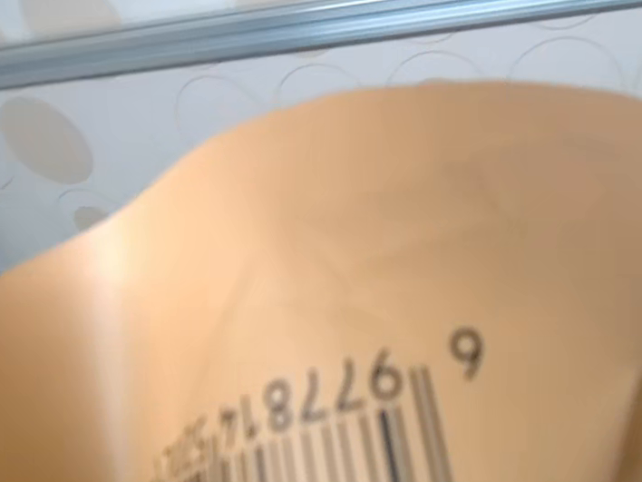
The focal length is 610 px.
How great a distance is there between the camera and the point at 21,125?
0.737 metres

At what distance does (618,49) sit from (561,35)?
4.8 cm

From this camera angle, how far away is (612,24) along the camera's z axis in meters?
0.467

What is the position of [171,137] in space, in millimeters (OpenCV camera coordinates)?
(-151, -101, 682)

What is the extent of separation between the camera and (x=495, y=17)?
464 mm

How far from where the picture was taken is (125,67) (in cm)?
60.0

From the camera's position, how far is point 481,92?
2.60 inches

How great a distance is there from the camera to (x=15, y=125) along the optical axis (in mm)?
739

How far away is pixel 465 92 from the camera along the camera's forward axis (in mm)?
66

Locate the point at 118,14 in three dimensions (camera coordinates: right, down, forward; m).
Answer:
(-0.179, -0.194, 0.604)

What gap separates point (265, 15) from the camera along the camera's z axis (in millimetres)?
529

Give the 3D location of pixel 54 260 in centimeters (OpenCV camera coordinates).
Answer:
(-3.1, 0.2, 8.0)

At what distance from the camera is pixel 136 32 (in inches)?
23.09
